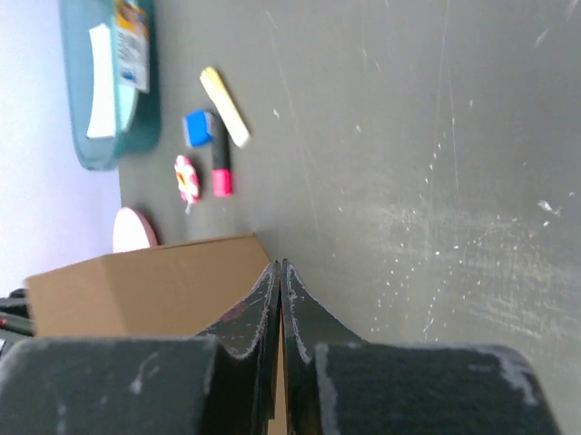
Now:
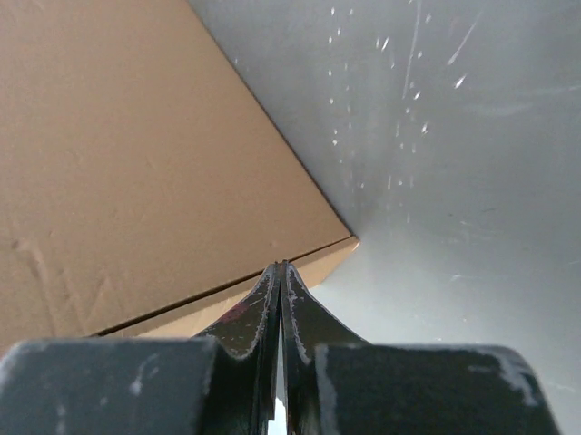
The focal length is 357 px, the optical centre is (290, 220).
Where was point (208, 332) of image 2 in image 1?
on the gripper
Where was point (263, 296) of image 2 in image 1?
on the gripper
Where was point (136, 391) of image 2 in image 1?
on the gripper
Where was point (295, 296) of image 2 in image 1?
on the gripper
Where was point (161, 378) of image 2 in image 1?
on the gripper
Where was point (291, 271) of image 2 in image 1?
on the gripper
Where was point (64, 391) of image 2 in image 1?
on the gripper
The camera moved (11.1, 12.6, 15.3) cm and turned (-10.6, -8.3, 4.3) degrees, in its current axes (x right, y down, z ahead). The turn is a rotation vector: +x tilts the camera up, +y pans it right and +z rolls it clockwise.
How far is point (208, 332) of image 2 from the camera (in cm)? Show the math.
In image 1: it moves with the camera, so can't triangulate
Estimated depth ~ 7.9 cm
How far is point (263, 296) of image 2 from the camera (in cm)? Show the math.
In image 1: it moves with the camera, so can't triangulate
Estimated depth ~ 10.4 cm
